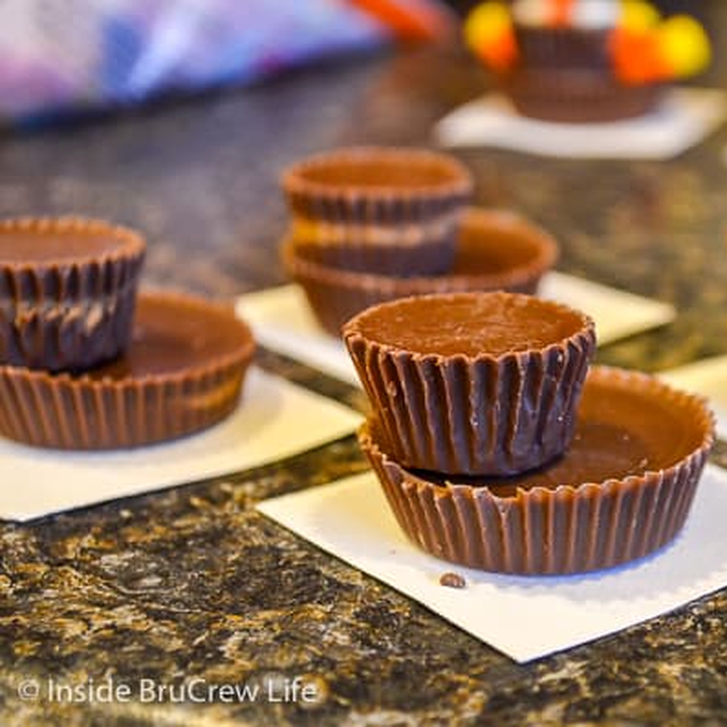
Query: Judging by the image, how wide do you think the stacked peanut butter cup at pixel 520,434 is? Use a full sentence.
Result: A gripper closing on the stacked peanut butter cup at pixel 520,434 needs an opening of about 5.0 cm.
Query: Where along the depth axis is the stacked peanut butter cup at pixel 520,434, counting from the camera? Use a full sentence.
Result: The distance between the lens and the stacked peanut butter cup at pixel 520,434 is 32.3 cm.
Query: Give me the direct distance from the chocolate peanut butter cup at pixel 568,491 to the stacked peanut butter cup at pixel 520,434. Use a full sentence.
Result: Taking depth into account, the chocolate peanut butter cup at pixel 568,491 and the stacked peanut butter cup at pixel 520,434 are 1.1 cm apart.
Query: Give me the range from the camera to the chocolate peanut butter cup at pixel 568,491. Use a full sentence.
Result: The depth of the chocolate peanut butter cup at pixel 568,491 is 31.7 cm.
